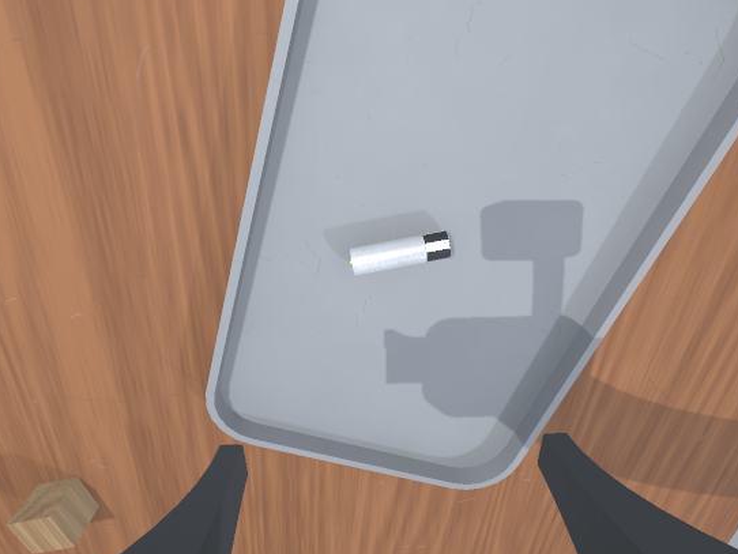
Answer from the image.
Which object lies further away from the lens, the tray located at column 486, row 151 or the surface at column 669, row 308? The surface at column 669, row 308 is farther.
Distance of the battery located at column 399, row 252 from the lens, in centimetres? 21.0 cm from the camera.
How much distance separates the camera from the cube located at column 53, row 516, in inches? It's about 10.4 in away.
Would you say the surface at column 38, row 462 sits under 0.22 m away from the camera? Nope
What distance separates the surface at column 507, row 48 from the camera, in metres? Depth: 0.187 m.
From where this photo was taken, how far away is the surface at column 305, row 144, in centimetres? The depth is 20.0 cm.
